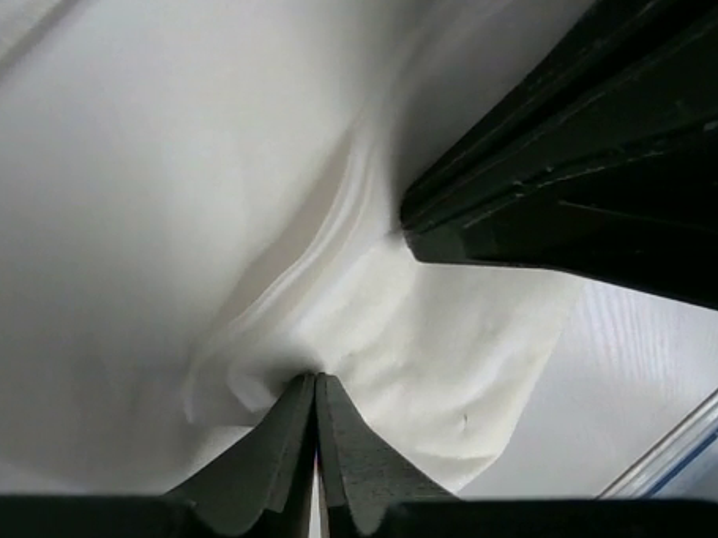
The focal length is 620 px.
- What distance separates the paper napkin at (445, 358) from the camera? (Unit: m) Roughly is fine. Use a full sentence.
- From where the picture was taken, the paper napkin at (445, 358) is about 0.18 m away.
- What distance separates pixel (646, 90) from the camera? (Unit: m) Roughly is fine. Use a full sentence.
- From where the picture was taken, pixel (646, 90) is about 0.09 m away.
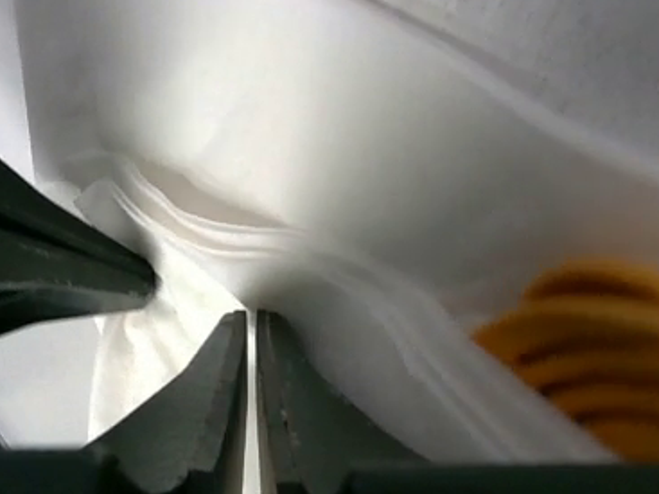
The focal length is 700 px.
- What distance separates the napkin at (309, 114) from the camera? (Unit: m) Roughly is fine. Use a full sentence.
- From where the picture was taken, the napkin at (309, 114) is about 0.12 m away.
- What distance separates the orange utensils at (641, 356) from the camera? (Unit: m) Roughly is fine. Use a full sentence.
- From where the picture was taken, the orange utensils at (641, 356) is about 0.09 m away.
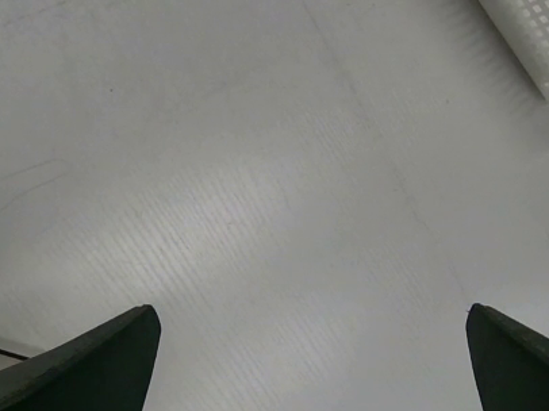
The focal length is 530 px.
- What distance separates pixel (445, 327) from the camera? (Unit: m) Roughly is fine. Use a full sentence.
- From where the picture was taken, pixel (445, 327) is about 0.43 m away.
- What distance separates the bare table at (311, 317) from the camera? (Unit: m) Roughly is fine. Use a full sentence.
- From where the picture was taken, the bare table at (311, 317) is about 0.38 m away.
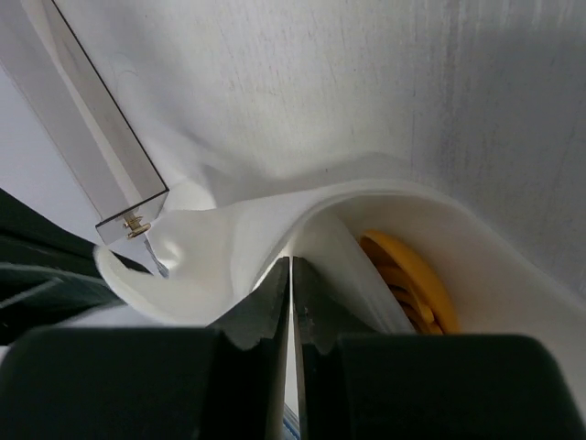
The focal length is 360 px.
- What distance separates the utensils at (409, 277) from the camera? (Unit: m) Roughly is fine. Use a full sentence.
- From where the picture was taken, the utensils at (409, 277) is about 0.11 m away.
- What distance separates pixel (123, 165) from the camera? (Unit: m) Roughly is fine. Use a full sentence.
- From where the picture was taken, pixel (123, 165) is about 0.33 m away.
